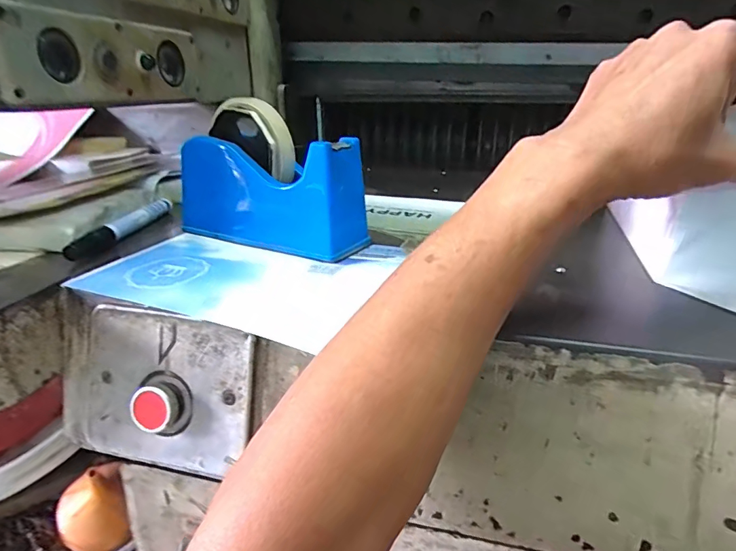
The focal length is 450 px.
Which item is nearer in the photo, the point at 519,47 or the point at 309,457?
the point at 309,457

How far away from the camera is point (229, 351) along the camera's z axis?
271 millimetres

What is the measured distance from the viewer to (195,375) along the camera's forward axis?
0.917 ft

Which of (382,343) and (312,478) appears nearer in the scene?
(312,478)

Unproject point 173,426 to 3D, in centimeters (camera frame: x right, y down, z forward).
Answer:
(-12.2, 9.5, 28.1)

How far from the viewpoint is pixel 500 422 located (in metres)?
0.243

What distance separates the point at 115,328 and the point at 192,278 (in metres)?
0.057

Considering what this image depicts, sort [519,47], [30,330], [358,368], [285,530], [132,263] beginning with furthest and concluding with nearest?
[519,47] > [132,263] > [30,330] > [358,368] > [285,530]

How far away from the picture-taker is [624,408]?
9.02 inches

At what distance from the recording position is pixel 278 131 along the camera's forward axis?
0.344 metres

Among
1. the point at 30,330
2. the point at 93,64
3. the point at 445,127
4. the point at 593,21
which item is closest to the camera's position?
the point at 30,330

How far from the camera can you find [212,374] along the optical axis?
275mm

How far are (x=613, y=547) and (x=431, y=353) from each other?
15.8cm

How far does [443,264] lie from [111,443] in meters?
0.247

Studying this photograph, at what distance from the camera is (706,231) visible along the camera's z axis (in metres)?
0.279

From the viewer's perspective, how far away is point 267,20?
63.2cm

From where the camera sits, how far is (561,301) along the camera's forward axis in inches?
11.08

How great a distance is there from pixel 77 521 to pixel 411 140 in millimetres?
850

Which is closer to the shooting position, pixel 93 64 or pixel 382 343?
pixel 382 343

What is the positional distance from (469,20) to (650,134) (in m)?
0.510

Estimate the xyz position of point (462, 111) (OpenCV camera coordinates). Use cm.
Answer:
(18.3, -31.6, 86.4)

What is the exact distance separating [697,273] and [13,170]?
72.6 cm

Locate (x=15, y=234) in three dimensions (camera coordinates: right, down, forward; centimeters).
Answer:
(-28.3, -3.3, 36.0)
